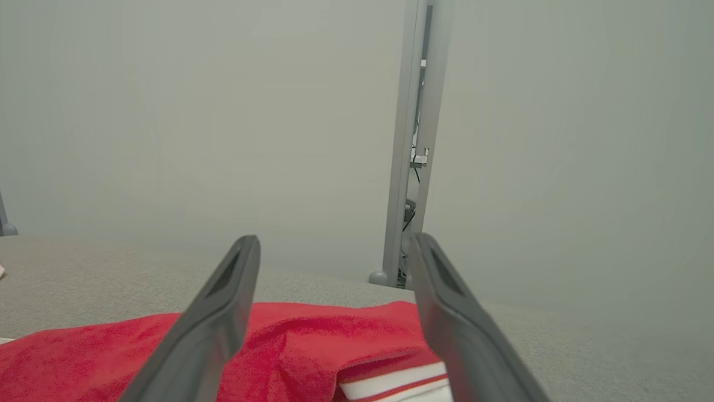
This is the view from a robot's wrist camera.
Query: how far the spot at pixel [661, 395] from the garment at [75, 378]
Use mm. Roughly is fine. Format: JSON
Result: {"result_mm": 470}
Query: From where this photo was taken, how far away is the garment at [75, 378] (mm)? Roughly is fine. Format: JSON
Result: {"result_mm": 243}
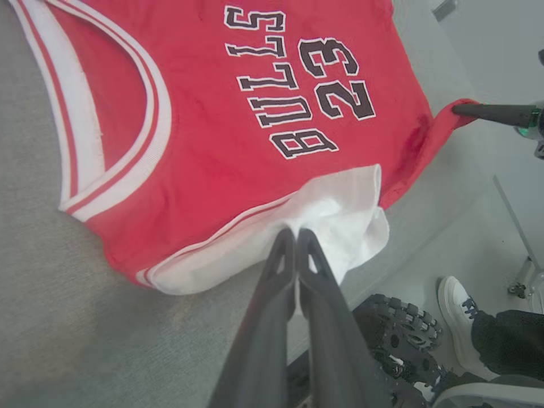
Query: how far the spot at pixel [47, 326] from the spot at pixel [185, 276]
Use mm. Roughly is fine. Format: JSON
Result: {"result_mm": 72}
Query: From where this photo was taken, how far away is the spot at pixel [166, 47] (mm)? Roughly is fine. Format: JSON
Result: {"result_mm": 215}
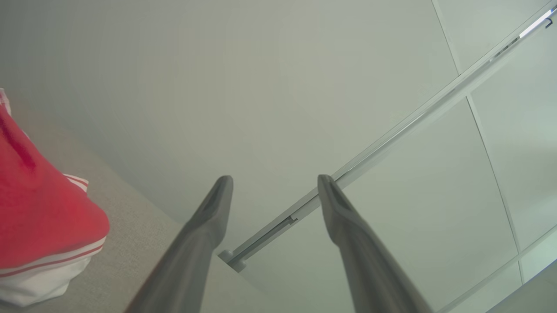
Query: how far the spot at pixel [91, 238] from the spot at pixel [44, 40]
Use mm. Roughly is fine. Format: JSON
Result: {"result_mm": 611}
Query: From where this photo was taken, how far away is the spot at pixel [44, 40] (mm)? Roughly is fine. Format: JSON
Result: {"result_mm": 477}
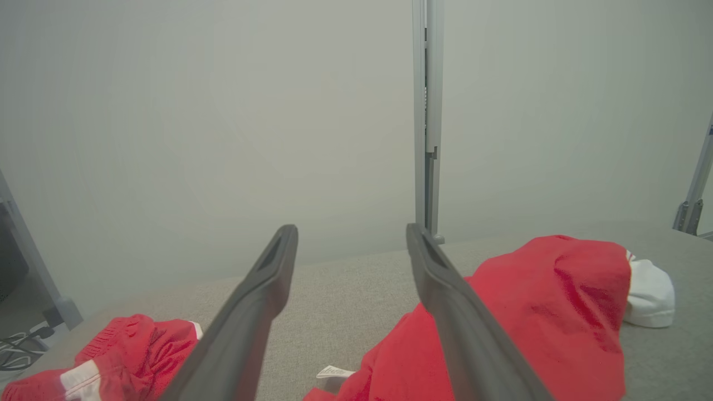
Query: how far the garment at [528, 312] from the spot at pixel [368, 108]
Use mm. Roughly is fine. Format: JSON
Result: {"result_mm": 553}
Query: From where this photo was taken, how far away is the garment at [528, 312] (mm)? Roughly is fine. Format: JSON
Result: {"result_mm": 235}
